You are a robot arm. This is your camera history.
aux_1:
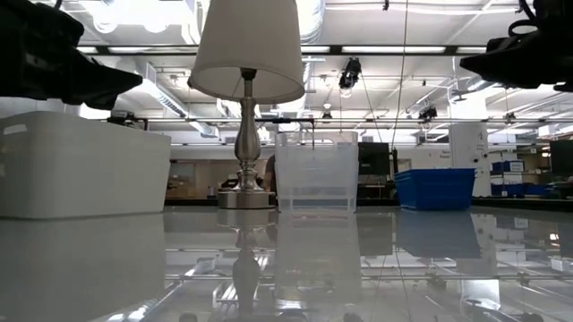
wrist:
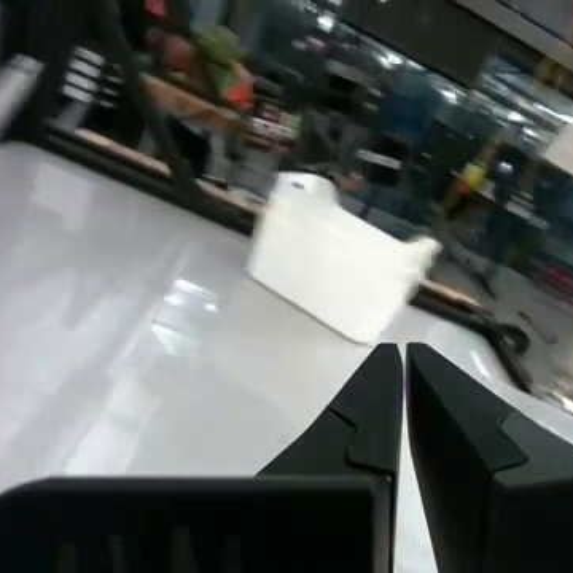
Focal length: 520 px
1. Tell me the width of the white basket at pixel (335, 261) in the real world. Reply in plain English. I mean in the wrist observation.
Best guess: 12.6 cm.
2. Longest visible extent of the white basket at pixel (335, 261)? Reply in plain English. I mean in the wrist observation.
19.8 cm or so.
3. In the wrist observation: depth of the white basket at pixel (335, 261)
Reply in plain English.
Approximately 59.4 cm.
